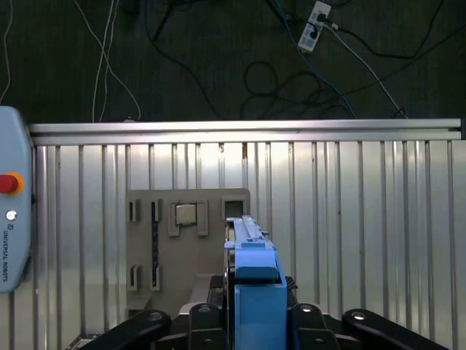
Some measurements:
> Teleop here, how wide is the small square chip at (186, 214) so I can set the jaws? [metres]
0.033
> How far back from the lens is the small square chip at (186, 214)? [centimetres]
47.5
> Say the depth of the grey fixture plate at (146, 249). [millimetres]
481
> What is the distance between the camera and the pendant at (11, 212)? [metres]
0.452
